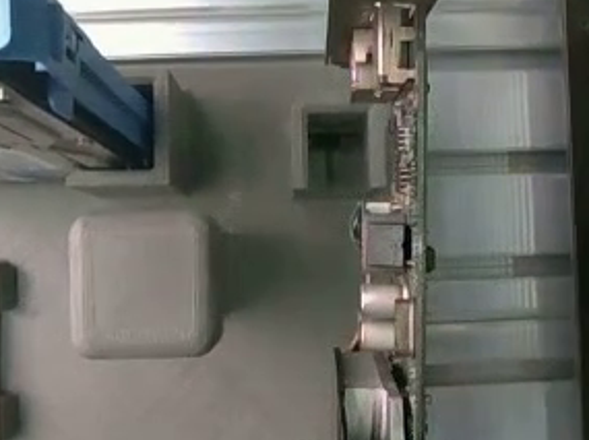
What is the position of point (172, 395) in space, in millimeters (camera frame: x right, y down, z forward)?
(-44, 65, 301)

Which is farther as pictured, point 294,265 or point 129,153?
point 294,265

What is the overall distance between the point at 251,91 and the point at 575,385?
6.53 inches

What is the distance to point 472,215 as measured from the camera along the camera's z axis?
1.009ft

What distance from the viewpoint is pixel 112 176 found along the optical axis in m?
0.27

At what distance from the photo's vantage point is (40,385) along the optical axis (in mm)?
302

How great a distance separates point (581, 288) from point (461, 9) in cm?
11.5

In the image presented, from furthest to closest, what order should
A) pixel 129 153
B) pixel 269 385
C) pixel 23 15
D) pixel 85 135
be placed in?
pixel 269 385
pixel 129 153
pixel 85 135
pixel 23 15

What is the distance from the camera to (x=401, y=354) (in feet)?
0.47

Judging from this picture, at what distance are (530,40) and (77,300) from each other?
21.6 centimetres

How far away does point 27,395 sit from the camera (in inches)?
11.87

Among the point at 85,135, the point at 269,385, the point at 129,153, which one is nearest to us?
the point at 85,135

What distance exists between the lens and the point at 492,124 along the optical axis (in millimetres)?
309

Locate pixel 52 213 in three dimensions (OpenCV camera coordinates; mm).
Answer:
(-88, -2, 303)

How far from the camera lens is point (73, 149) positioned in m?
0.23

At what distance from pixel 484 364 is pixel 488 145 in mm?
84

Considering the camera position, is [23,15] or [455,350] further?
[455,350]

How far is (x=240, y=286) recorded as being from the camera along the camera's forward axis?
0.30 meters

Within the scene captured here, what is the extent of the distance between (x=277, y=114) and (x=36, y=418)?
0.14m

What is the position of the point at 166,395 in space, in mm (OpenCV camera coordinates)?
(-47, 65, 301)

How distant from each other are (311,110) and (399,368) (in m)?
0.13

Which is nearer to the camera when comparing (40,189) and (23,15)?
(23,15)

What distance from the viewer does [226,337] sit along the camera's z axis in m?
0.30
